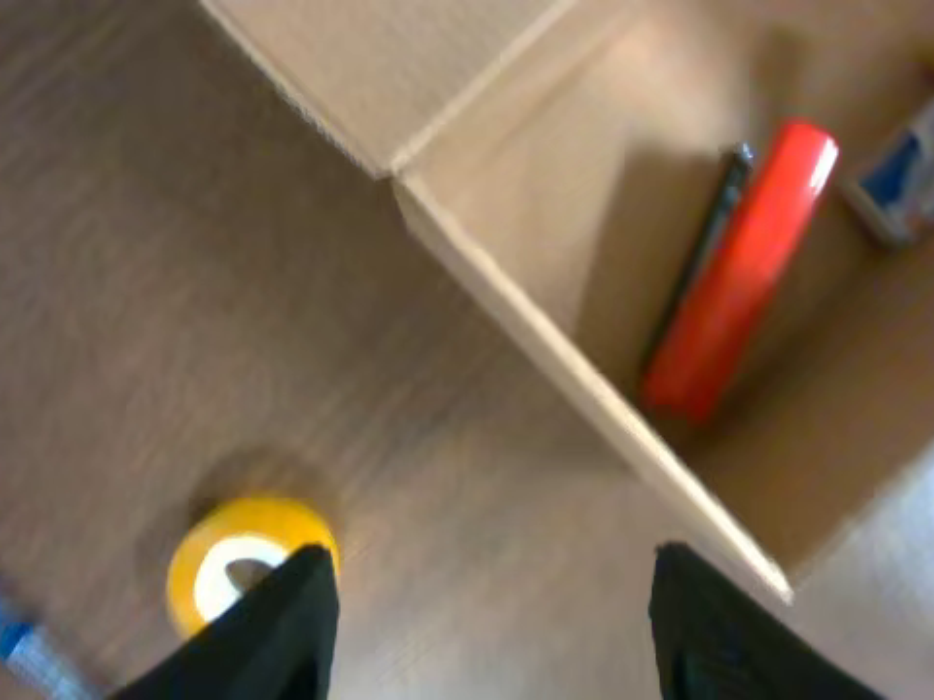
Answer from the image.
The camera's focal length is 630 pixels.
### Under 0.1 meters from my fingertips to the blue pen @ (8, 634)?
no

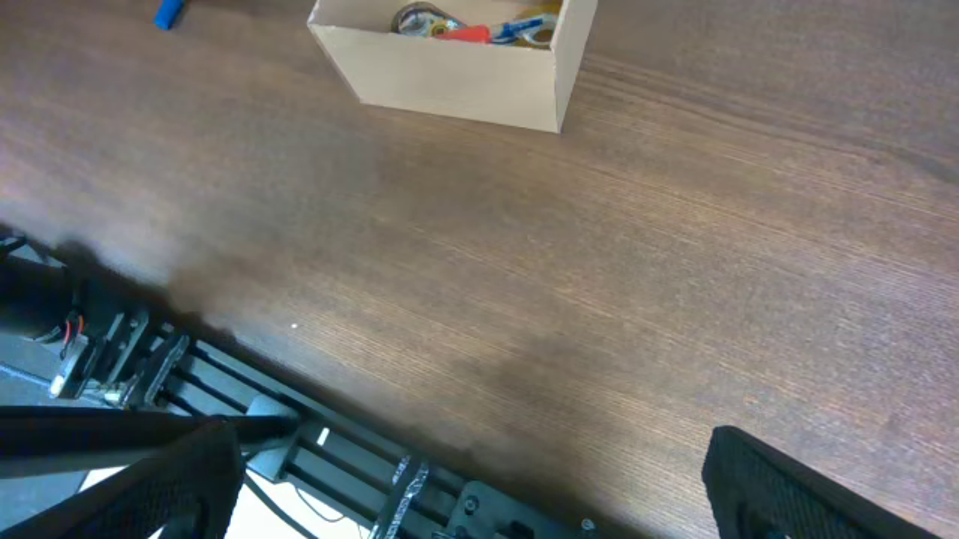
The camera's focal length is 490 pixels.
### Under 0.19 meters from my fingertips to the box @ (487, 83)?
no

